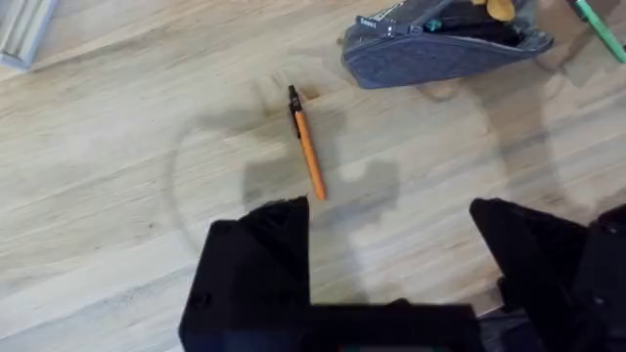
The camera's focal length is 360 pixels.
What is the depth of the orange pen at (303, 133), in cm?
43.7
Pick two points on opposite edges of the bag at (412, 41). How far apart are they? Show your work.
True size ≈ 23.9 cm
Endpoints: (343, 52), (534, 23)
Size in pixels = √((534 − 343)² + (52 − 23)²) = 193 px
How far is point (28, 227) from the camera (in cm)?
41.6
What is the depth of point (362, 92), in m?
0.448
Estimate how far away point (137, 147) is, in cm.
42.2
